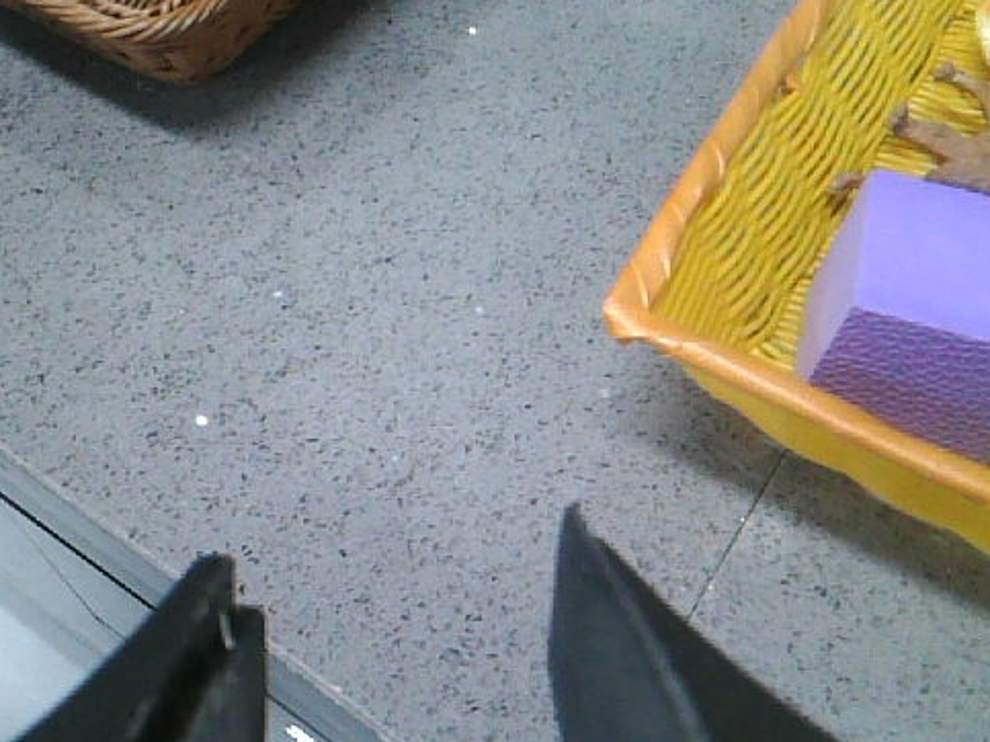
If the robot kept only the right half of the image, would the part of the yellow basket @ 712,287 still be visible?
yes
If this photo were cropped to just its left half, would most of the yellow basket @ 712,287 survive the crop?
no
